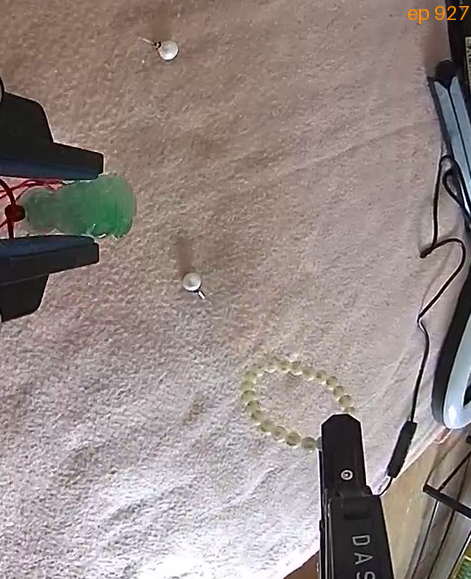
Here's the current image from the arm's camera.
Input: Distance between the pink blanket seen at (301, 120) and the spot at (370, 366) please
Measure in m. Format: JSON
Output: {"estimate_m": 0.223}
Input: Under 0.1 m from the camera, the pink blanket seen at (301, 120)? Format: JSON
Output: {"estimate": false}
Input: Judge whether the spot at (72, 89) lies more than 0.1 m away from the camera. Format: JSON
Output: {"estimate": true}
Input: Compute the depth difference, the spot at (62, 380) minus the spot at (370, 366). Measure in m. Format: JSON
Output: {"estimate_m": -0.179}
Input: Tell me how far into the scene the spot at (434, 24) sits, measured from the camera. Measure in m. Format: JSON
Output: {"estimate_m": 0.323}
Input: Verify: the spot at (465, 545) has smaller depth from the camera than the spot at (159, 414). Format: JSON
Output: {"estimate": false}
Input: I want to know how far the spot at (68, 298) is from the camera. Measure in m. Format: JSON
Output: {"estimate_m": 0.211}
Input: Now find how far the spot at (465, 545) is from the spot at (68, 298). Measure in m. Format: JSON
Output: {"estimate_m": 2.122}
